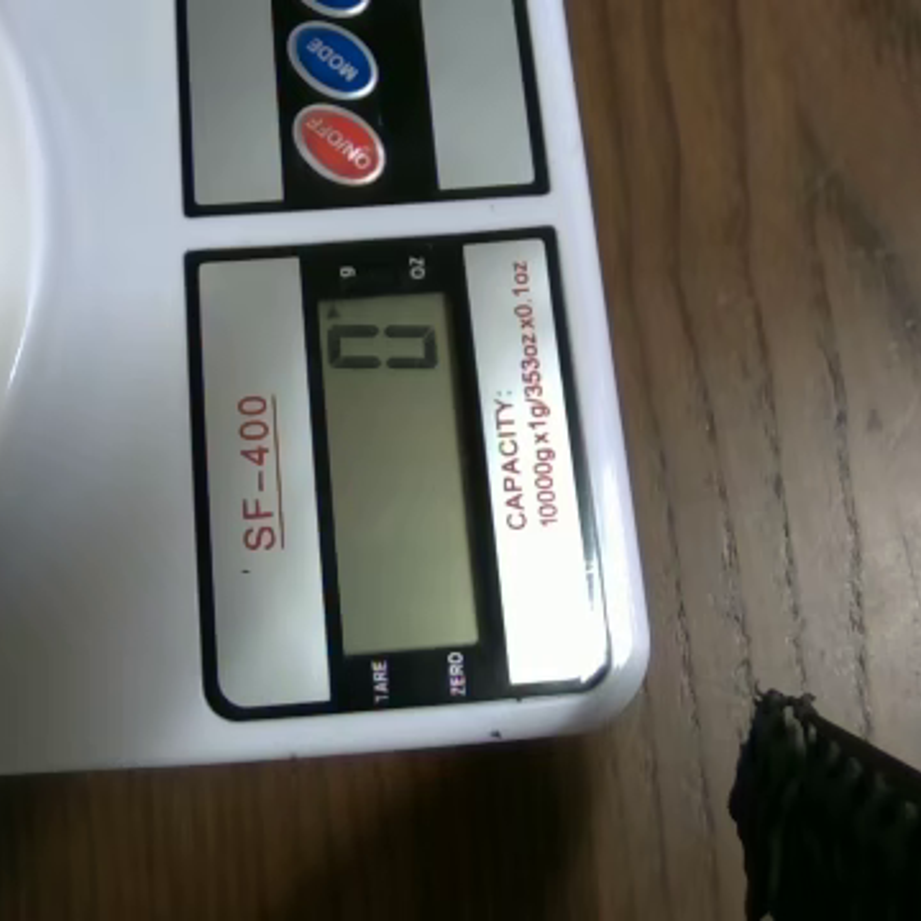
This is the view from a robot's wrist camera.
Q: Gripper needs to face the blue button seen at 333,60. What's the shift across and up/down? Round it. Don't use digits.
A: Left zero centimetres, up seven centimetres.
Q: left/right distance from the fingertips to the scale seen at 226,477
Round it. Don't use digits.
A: Left two centimetres.
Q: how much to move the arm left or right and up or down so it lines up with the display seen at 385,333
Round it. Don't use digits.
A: Right zero centimetres, up three centimetres.
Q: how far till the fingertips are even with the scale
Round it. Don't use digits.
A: Four centimetres.
